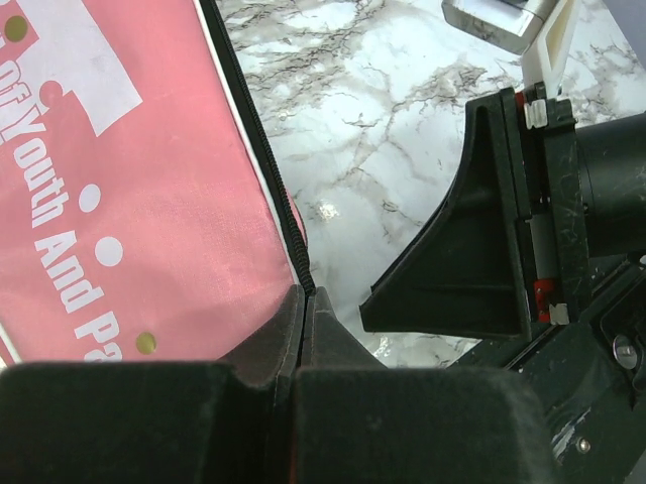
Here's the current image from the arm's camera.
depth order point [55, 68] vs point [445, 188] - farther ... Point [445, 188].
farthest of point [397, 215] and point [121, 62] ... Point [397, 215].
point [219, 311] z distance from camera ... 0.178 m.
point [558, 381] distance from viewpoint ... 0.320 m.
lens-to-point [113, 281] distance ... 0.187 m.
